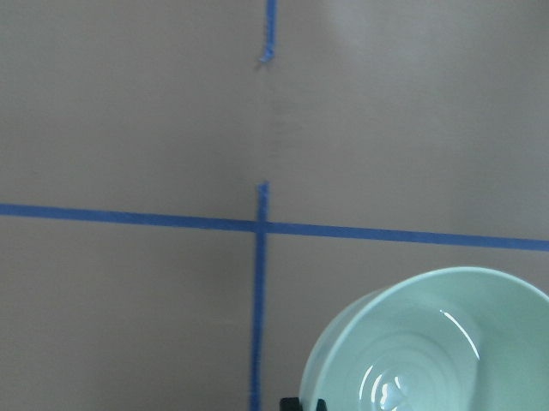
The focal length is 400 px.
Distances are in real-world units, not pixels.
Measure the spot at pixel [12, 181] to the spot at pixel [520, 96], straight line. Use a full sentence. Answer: The distance of the spot at pixel [12, 181] from the spot at pixel [520, 96] is about 48.0 centimeters.
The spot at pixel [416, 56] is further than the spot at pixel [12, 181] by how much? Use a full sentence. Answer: The difference in camera distance, the spot at pixel [416, 56] minus the spot at pixel [12, 181], is 5.4 centimeters.
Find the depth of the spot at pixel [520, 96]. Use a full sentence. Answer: Along the camera's viewing axis, the spot at pixel [520, 96] is 39.6 centimeters out.
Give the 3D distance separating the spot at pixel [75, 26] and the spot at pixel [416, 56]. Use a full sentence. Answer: The distance separating the spot at pixel [75, 26] and the spot at pixel [416, 56] is roughly 32.4 centimeters.
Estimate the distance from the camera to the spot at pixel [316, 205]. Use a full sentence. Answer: In camera coordinates, the spot at pixel [316, 205] has a depth of 36.0 centimeters.
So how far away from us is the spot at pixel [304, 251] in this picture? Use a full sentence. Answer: Looking through the camera, the spot at pixel [304, 251] is about 35.2 centimeters away.
